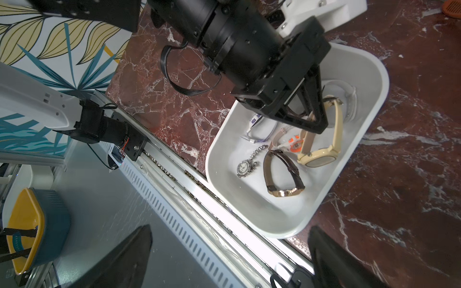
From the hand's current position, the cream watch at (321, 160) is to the right.
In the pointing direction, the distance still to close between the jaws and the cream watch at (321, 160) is 10.0 centimeters.
